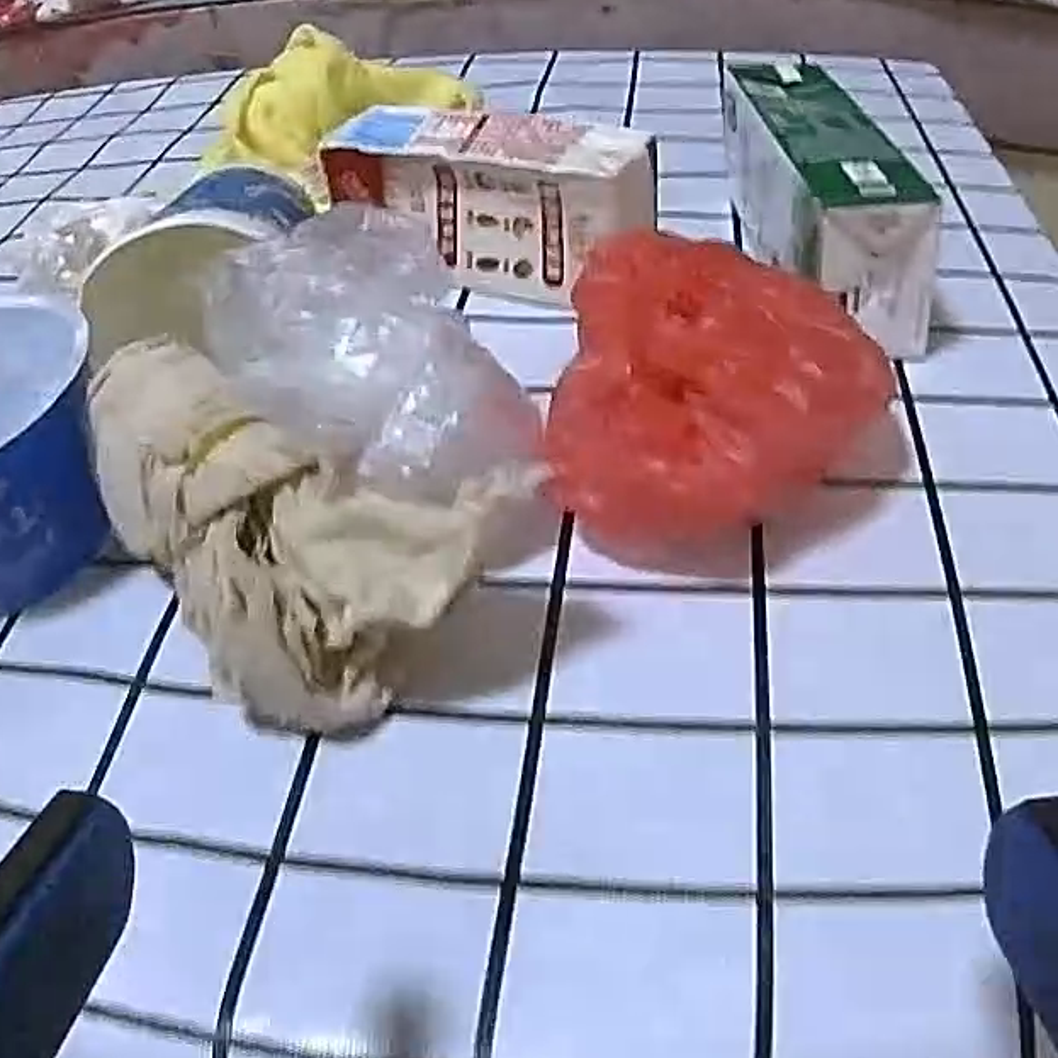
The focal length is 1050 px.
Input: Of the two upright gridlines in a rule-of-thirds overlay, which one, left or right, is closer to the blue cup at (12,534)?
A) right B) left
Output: B
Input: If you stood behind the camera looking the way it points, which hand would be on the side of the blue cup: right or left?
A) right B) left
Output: B
